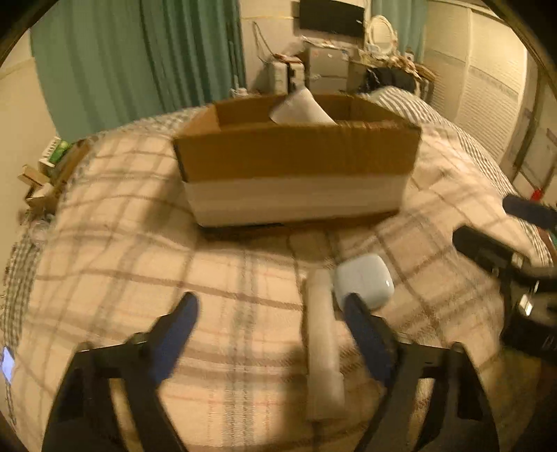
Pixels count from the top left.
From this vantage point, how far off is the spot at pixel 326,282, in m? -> ~0.177 m
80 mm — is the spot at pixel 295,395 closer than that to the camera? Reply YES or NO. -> NO
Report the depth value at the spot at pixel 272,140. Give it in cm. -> ~14.2 cm
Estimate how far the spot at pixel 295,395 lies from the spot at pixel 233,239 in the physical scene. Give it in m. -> ~0.144 m
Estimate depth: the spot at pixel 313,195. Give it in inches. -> ~7.0 in
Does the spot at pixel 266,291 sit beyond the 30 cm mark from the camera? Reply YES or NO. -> NO
